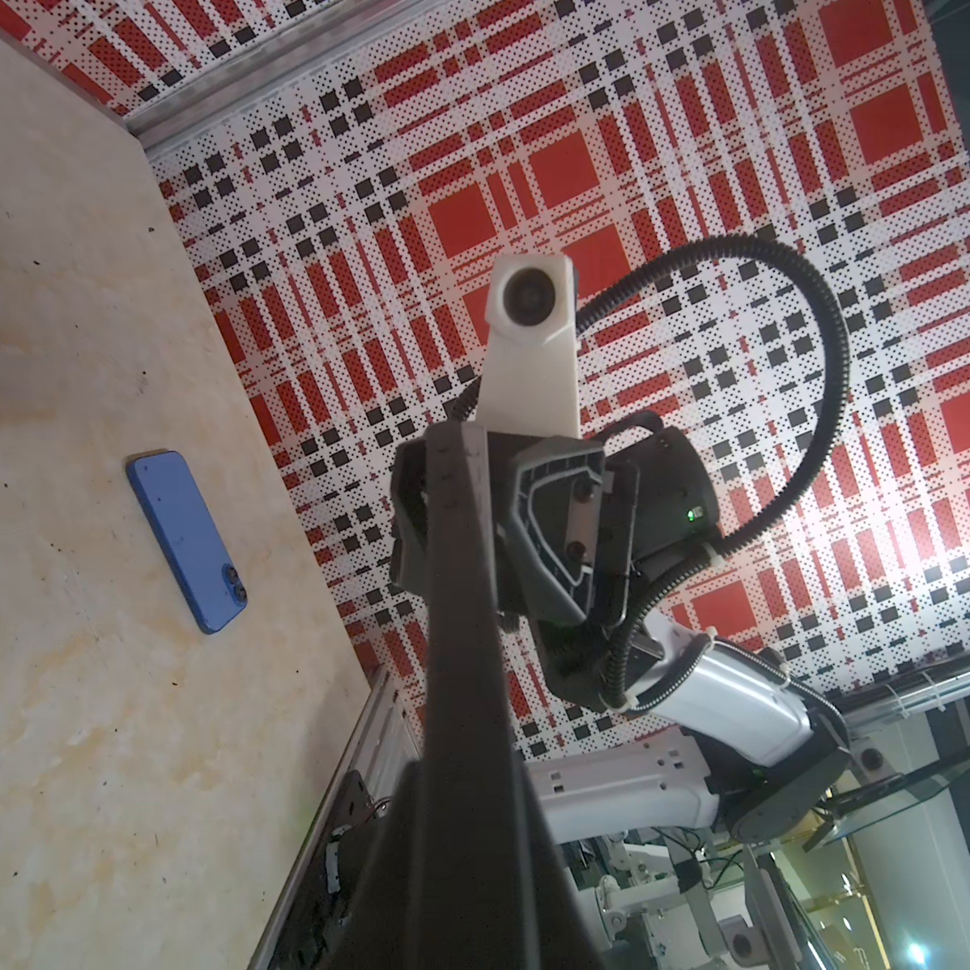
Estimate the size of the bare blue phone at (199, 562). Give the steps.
Real span ≈ 14.8 cm
Edges: (149, 453), (228, 623)
Span in pixels = √((228 − 149)² + (623 − 453)²) = 187 px
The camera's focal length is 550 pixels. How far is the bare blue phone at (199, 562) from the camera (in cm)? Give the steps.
Depth = focal length × real span / span in pixels = 550 × 14.8 / 187 = 43.5 cm
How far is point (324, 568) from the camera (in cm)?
77.7
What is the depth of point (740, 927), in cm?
76.4
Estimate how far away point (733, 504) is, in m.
0.729
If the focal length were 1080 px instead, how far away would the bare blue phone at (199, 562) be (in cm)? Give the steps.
Depth = focal length × real span / span in pixels = 1080 × 14.8 / 187 = 85.5 cm
